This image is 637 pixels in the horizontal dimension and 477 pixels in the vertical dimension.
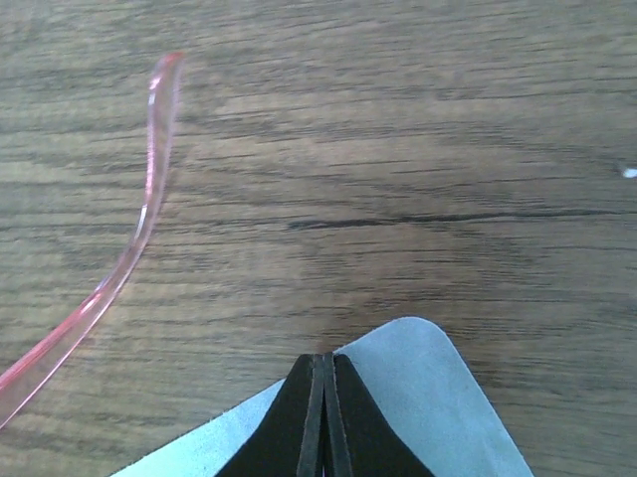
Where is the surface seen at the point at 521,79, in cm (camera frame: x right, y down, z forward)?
(5.1, -4.0, 9.6)

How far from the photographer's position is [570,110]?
93 mm

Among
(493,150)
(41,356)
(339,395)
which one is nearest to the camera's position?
(339,395)

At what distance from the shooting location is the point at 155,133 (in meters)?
0.116

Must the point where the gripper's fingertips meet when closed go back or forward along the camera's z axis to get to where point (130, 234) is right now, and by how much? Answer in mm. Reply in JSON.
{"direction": "forward", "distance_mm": 20}

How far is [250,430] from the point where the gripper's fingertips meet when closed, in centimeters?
2.6

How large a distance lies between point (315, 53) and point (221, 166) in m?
0.041

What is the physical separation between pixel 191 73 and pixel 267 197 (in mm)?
46

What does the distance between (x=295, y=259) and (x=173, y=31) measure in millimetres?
80

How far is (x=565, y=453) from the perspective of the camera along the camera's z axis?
3.42 inches

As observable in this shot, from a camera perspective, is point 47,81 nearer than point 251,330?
No

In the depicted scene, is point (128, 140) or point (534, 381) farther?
point (128, 140)

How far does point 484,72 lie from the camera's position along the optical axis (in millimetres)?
98

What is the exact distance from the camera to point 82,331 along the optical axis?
0.115m

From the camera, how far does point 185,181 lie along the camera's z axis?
113mm

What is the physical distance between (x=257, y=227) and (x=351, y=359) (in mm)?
43

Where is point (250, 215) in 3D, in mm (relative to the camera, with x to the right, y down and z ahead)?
(-18, -6, 108)

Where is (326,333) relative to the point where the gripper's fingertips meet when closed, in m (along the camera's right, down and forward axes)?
(0.001, -0.010, 0.005)

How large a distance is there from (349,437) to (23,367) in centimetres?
11.3

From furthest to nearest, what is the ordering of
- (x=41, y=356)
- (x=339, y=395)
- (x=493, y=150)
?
(x=41, y=356) → (x=493, y=150) → (x=339, y=395)

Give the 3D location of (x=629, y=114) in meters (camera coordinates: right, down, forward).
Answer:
(0.073, -0.029, 0.090)

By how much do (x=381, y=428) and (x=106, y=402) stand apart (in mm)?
89

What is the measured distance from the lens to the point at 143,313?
112 mm

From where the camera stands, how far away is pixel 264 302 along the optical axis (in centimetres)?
10.4

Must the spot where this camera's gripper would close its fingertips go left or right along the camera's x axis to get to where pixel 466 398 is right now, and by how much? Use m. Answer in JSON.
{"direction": "right", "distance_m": 0.033}

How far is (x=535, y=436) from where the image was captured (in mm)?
88

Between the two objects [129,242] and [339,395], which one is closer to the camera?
[339,395]
